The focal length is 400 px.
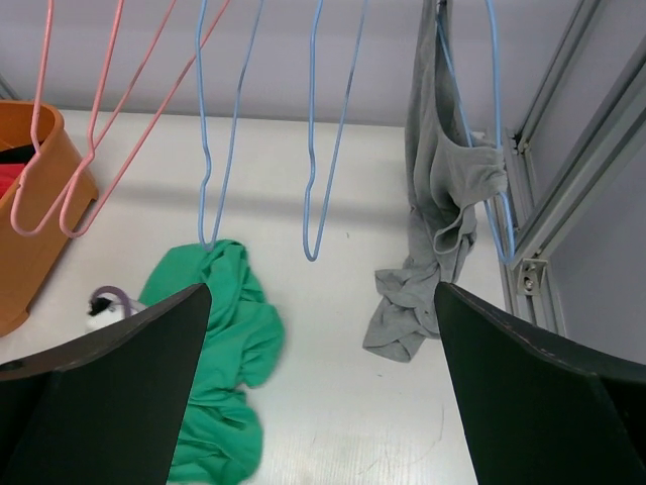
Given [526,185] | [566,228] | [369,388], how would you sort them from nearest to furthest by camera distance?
[566,228] < [369,388] < [526,185]

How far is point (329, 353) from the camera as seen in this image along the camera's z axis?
0.570 m

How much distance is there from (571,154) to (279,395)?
468mm

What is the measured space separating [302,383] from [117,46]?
75.0 centimetres

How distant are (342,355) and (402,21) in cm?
56.4

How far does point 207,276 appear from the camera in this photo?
0.604m

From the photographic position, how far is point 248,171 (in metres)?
0.779

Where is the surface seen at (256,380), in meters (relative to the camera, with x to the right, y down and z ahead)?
(-0.089, 0.176, 0.522)

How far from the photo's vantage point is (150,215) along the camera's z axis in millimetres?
728

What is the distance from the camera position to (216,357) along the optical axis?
529 mm

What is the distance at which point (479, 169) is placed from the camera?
33.6cm

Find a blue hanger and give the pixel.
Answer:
[498,106]

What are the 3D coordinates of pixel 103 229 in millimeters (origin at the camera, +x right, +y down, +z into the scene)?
(-404, -32, 715)

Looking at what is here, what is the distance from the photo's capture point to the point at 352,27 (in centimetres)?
69.3

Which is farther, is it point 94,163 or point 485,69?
point 94,163

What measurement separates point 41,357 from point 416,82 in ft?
1.767

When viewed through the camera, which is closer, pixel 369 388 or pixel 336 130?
pixel 369 388

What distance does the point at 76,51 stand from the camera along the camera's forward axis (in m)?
0.812
